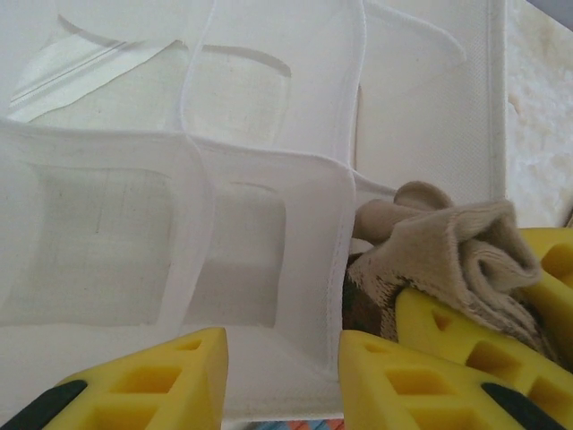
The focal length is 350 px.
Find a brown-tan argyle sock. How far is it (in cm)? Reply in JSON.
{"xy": [466, 255], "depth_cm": 8.5}
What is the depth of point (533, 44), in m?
0.345
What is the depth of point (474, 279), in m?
0.085
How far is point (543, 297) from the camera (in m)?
0.090
